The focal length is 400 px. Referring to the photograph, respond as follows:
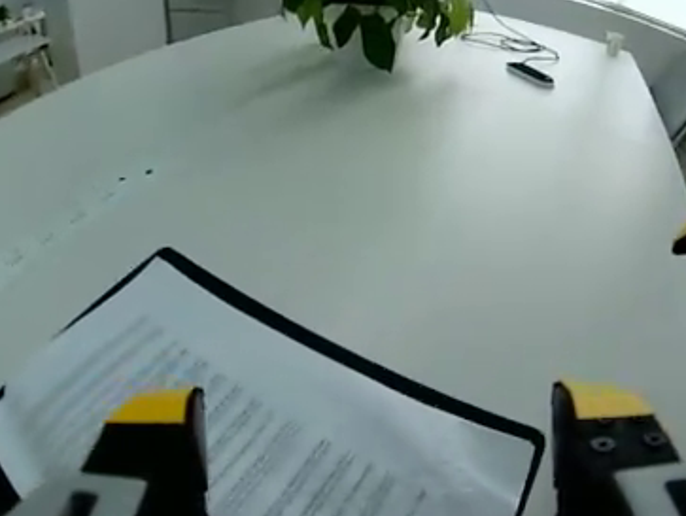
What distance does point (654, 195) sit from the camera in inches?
15.21

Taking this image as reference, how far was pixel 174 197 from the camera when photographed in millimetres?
375

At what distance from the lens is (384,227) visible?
1.132 ft

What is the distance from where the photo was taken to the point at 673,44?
130.7 cm

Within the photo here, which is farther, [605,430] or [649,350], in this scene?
[649,350]

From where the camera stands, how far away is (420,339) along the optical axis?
0.854ft

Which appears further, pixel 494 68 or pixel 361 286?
pixel 494 68

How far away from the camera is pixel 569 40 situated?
3.720 ft

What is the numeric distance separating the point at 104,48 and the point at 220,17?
1.020 meters

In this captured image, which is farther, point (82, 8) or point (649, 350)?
point (82, 8)

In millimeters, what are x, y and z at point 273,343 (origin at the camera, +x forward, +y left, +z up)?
(251, 45, -55)

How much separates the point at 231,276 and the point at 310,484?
171mm

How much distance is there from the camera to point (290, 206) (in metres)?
0.365

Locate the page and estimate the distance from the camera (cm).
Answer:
(318, 471), 18.7 cm

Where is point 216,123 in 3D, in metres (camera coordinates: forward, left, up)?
(0.501, 0.175, 0.177)

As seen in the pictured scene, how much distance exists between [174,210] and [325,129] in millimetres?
224

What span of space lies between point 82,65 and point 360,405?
2.727 metres

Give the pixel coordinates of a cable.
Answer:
(526, 72)

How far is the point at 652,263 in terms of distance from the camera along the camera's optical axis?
302mm
